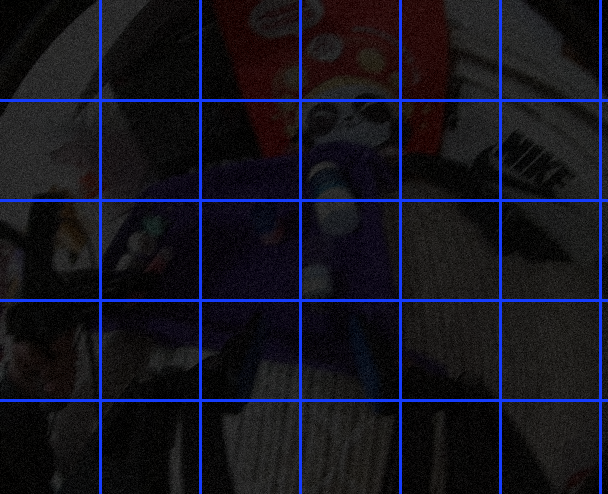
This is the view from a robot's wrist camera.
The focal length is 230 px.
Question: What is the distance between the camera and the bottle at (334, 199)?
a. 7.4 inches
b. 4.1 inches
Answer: a

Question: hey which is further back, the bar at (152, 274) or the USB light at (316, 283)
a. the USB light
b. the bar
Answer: b

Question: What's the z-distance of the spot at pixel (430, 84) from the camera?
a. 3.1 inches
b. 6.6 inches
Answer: b

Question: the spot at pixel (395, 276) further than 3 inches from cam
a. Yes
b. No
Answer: a

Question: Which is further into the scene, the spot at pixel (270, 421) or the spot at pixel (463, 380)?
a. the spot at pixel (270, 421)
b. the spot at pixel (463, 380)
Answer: a

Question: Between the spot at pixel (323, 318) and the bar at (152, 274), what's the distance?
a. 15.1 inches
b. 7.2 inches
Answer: b

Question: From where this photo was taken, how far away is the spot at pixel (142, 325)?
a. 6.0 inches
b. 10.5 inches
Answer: a

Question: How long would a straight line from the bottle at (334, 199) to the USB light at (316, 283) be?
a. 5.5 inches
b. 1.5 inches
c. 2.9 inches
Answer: c

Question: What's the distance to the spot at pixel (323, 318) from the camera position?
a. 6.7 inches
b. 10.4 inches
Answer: a

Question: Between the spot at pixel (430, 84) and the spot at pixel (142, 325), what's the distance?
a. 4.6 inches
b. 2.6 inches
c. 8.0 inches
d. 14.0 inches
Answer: d

